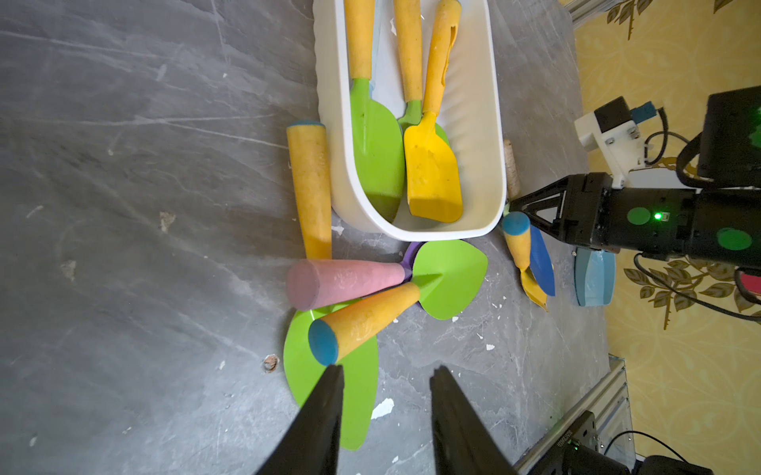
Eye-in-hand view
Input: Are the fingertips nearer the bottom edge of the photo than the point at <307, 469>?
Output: No.
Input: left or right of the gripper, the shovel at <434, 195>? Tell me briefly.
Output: For the shovel at <434, 195>, it's right.
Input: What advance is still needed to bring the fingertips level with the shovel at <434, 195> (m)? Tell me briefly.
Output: About 0.178 metres along the axis.
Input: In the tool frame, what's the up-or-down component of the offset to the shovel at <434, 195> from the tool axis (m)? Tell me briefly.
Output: Approximately 0.002 metres up.
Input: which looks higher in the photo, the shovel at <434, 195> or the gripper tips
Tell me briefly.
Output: In the photo, the shovel at <434, 195> appears higher than the gripper tips.
